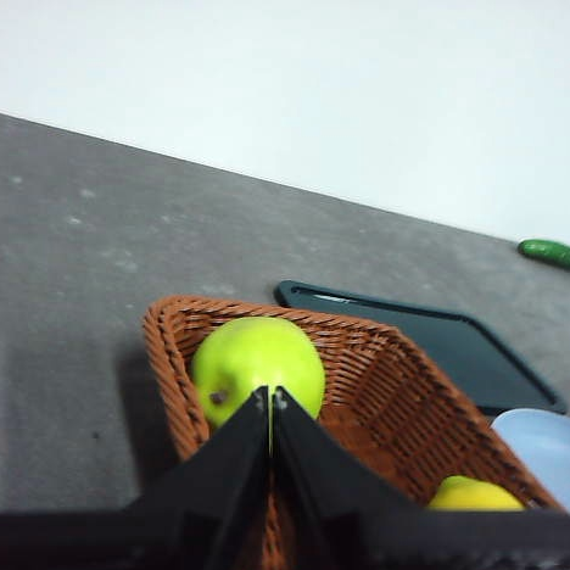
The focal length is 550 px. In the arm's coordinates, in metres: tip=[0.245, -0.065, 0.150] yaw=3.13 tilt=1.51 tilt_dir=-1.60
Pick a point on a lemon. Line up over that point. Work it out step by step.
Lemon: pixel (474, 495)
Spot straight below the gripper: below the picture
Gap right in the picture ≈ 0.130 m
Gap up in the picture ≈ 0.090 m
Picture right, in the arm's axes = (cos(yaw), sin(yaw)) = (cos(3.13), sin(3.13)) = (-1.000, 0.012)
Picture up, in the arm's axes = (-sin(yaw), cos(yaw)) = (-0.012, -1.000)
Move = gap right * picture right + gap up * picture up = 0.130 * (-1.000, 0.012) + 0.090 * (-0.012, -1.000) = (-0.131, -0.088) m
Goal = tip + move = (0.245, -0.065) + (-0.131, -0.088) = (0.114, -0.153) m
Distance to move = sqrt((-0.131)^2 + (-0.088)^2) = 0.158 m
Lined up already (within 0.02 m)? 0.158 >= 0.02, so no
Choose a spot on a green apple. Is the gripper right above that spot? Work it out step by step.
Green apple: pixel (256, 364)
Spot straight below the gripper: below the picture
Gap right in the picture ≈ 0.015 m
Gap up in the picture ≈ 0.116 m
Picture right, in the arm's axes = (cos(yaw), sin(yaw)) = (cos(3.13), sin(3.13)) = (-1.000, 0.012)
Picture up, in the arm's axes = (-sin(yaw), cos(yaw)) = (-0.012, -1.000)
Move = gap right * picture right + gap up * picture up = 0.015 * (-1.000, 0.012) + 0.116 * (-0.012, -1.000) = (-0.016, -0.116) m
Goal = tip + move = (0.245, -0.065) + (-0.016, -0.116) = (0.229, -0.181) m
Distance to move = sqrt((-0.016)^2 + (-0.116)^2) = 0.117 m
Lined up (within 0.02 m)? 0.117 >= 0.02, so no
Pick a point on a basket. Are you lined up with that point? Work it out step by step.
Basket: pixel (384, 390)
Spot straight below the gripper: below the picture
Gap right in the picture ≈ 0.121 m
Gap up in the picture ≈ 0.206 m
Picture right, in the arm's axes = (cos(yaw), sin(yaw)) = (cos(3.13), sin(3.13)) = (-1.000, 0.012)
Picture up, in the arm's axes = (-sin(yaw), cos(yaw)) = (-0.012, -1.000)
Move = gap right * picture right + gap up * picture up = 0.121 * (-1.000, 0.012) + 0.206 * (-0.012, -1.000) = (-0.123, -0.205) m
Goal = tip + move = (0.245, -0.065) + (-0.123, -0.205) = (0.122, -0.270) m
Distance to move = sqrt((-0.123)^2 + (-0.205)^2) = 0.239 m
Lined up (within 0.02 m)? 0.239 >= 0.02, so no
